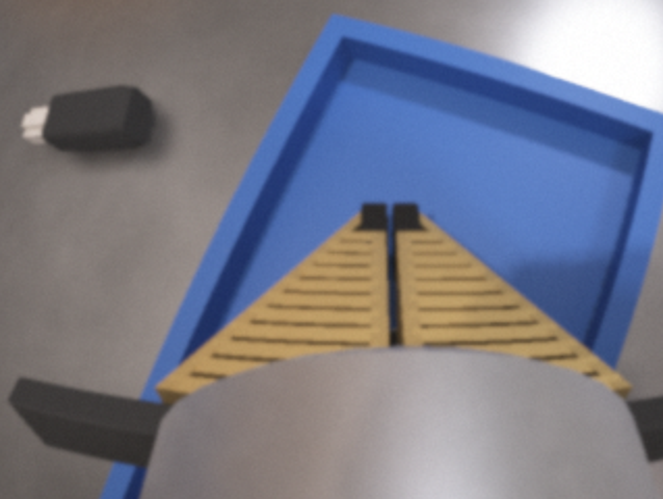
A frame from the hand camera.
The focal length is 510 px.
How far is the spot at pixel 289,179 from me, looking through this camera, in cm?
14.1 cm.

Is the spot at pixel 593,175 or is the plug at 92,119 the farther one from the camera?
The plug at 92,119.

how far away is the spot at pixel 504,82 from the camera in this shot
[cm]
11.9 cm.

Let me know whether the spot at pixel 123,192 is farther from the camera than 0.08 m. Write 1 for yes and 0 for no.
1

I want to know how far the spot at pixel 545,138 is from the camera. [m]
0.125 m.

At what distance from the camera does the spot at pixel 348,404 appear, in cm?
4.4 cm.

